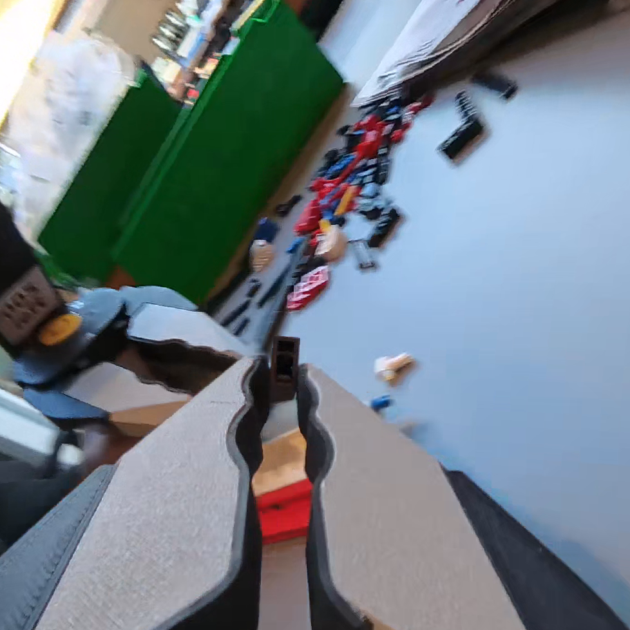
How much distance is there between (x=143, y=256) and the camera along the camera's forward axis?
53.2 cm

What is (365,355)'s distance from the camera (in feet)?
0.846

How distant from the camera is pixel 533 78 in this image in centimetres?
28.2

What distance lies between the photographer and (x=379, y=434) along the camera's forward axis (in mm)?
103

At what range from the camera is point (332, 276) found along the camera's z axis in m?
0.342

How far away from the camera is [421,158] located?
33.3cm

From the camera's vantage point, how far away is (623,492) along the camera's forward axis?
0.128 meters

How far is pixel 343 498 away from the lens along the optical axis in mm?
85

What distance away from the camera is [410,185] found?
12.79 inches
